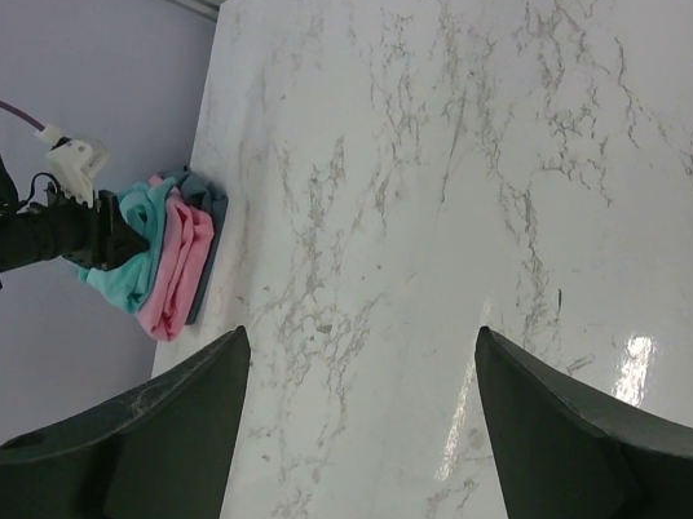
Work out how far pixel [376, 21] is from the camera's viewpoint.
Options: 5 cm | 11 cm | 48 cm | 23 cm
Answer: 48 cm
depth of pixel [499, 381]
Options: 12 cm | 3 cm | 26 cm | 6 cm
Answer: 12 cm
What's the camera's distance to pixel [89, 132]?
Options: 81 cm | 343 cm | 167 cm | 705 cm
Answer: 81 cm
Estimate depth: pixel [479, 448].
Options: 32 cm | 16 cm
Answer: 32 cm
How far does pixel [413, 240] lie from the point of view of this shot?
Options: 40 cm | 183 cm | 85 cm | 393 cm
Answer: 40 cm
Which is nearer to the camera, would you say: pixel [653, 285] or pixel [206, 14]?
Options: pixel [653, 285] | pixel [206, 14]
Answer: pixel [653, 285]
